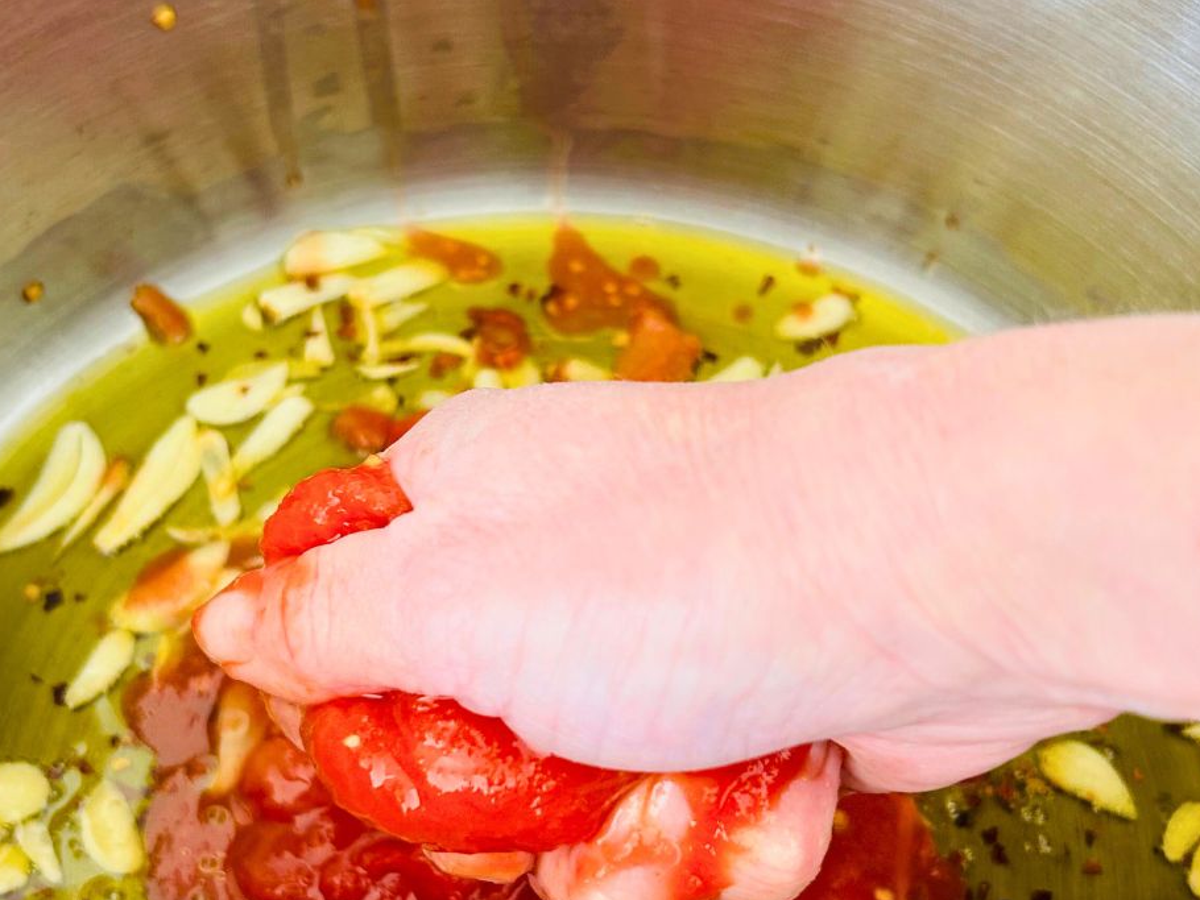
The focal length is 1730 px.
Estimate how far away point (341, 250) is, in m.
0.34
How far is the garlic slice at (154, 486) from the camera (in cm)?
31.5
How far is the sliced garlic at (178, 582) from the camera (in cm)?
30.6
